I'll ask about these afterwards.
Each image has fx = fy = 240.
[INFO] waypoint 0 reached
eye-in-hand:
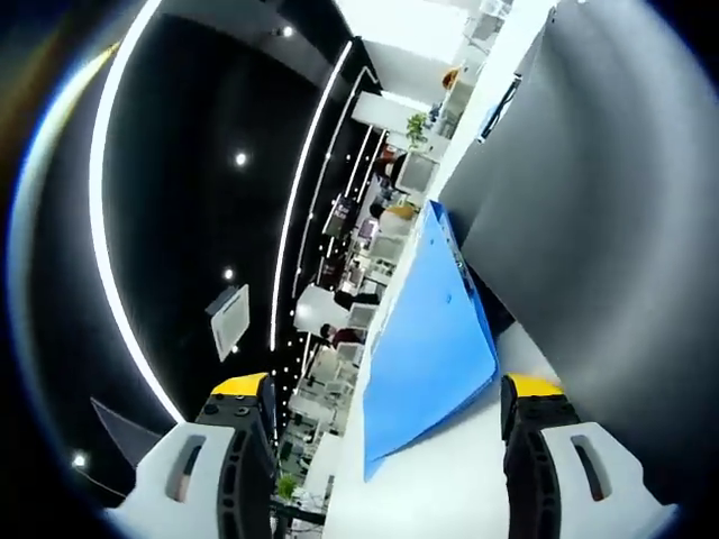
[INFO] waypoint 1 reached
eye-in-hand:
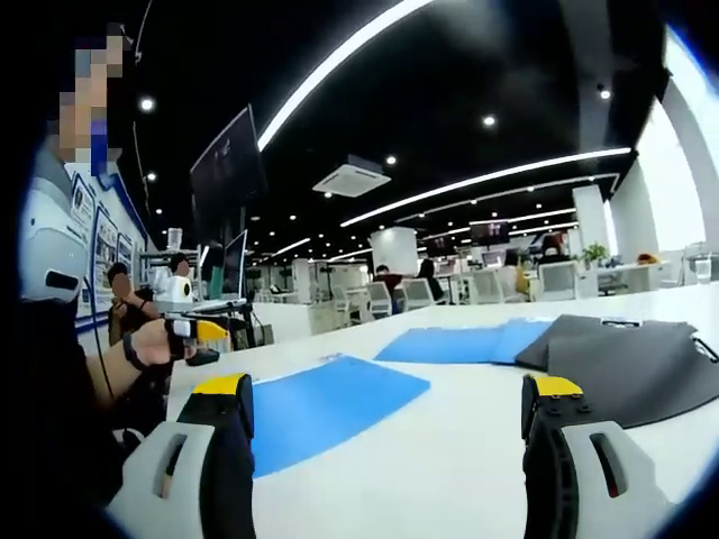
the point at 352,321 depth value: 5.06m
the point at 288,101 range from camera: 1.62m
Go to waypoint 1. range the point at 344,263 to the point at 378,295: 2.13m
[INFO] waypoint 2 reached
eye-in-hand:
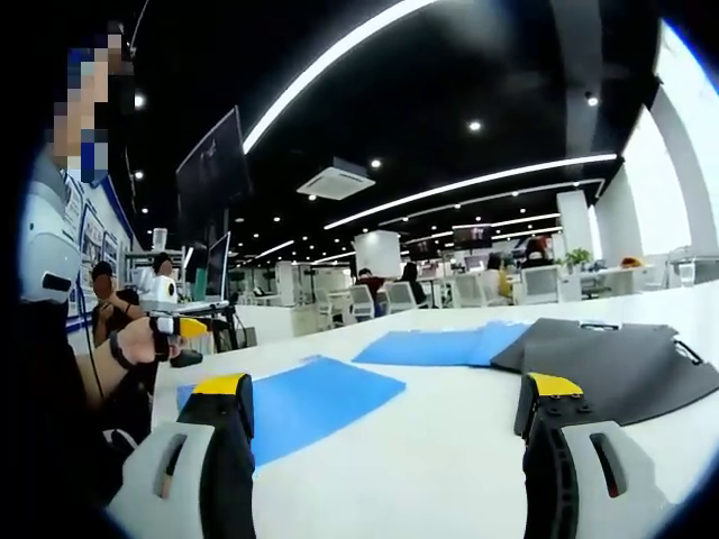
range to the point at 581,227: 4.43m
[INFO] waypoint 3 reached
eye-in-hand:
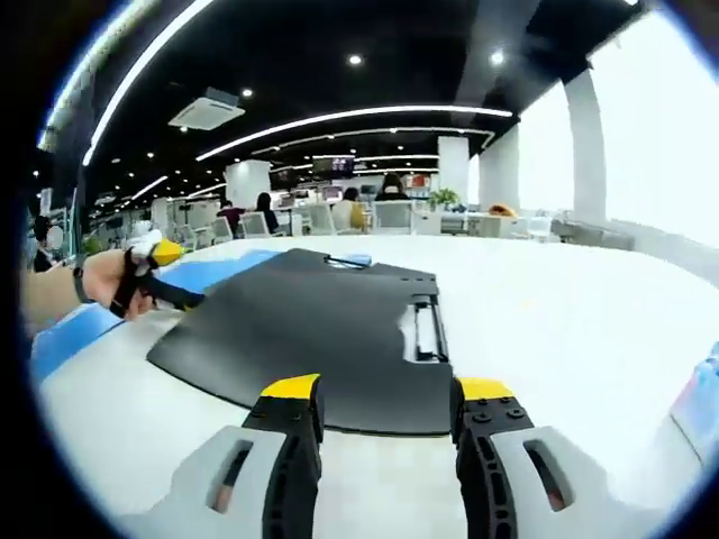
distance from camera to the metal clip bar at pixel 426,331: 0.23m
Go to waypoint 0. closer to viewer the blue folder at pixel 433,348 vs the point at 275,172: the blue folder at pixel 433,348
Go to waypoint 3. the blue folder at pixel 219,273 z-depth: 0.43m
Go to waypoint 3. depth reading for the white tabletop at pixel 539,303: 0.29m
